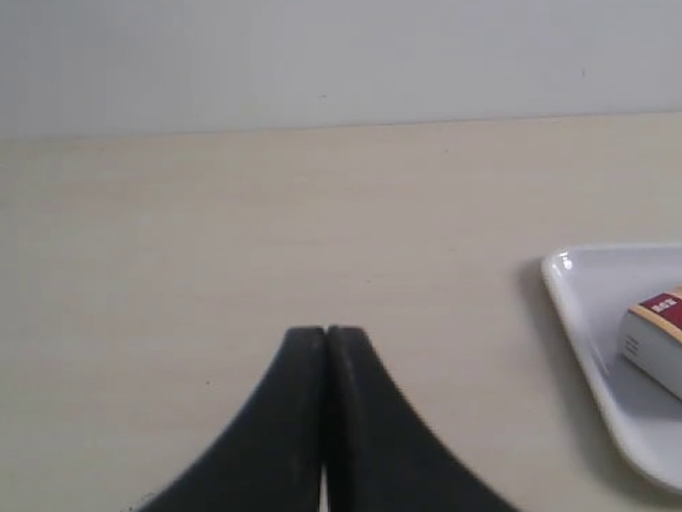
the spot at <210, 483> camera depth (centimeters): 7.3
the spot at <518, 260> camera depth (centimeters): 48.0
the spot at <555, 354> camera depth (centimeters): 40.2
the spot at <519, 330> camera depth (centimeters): 42.1
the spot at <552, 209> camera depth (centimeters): 53.3
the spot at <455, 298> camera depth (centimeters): 44.9
